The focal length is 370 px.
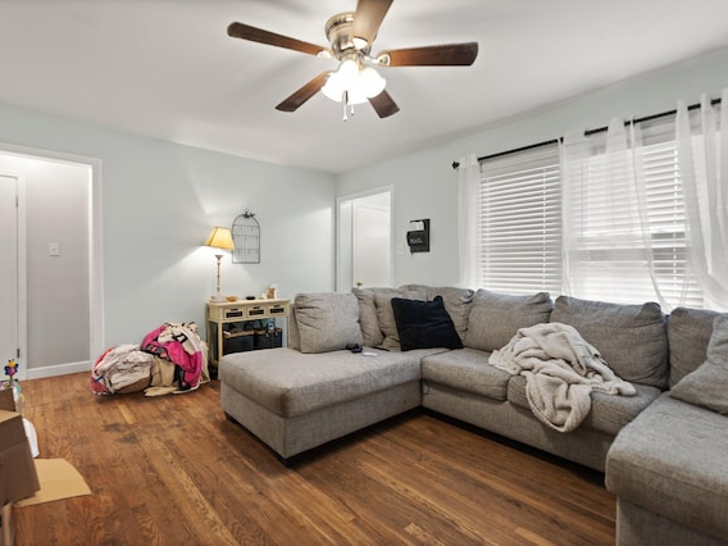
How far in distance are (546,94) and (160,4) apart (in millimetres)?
2690

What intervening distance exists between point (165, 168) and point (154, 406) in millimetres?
2419

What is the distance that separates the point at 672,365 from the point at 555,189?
5.25 ft

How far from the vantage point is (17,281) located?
3.48 m

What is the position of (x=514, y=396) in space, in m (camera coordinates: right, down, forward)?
(0.92, 0.76, 2.27)

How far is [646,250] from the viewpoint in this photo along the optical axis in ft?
8.66

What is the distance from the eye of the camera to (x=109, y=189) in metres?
3.50

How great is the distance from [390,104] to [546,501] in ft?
7.89

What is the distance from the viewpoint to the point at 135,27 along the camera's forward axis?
2029mm

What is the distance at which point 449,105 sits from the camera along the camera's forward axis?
10.1 ft

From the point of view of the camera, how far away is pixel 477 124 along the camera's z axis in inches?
138

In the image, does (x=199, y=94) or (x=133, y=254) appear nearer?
(x=199, y=94)

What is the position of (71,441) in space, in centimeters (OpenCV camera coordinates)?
(-190, 109, 232)

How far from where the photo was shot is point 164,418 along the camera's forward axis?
107 inches

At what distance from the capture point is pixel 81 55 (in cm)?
228

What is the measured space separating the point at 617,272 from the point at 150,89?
12.4 feet

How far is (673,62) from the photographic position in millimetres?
2476

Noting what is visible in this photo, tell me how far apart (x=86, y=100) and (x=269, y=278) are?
2.53m

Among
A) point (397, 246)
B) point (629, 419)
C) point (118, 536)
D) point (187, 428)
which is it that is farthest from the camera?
point (397, 246)

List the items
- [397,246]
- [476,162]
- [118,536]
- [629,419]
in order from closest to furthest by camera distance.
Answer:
[118,536]
[629,419]
[476,162]
[397,246]

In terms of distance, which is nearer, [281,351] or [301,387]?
[301,387]

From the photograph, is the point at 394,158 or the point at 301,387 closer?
the point at 301,387

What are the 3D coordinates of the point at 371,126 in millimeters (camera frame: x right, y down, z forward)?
(63, -1415, 3527)
